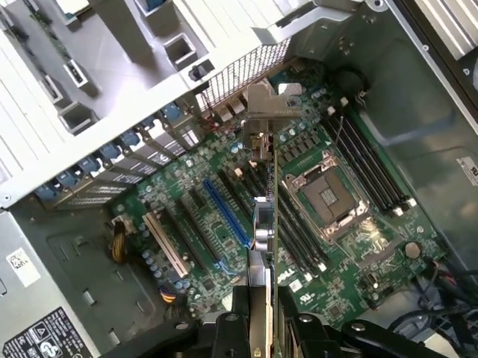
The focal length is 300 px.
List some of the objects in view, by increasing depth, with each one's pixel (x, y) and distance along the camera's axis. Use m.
- open metal computer case: [419, 62], 0.231 m
- green computer motherboard: [200, 199], 0.355 m

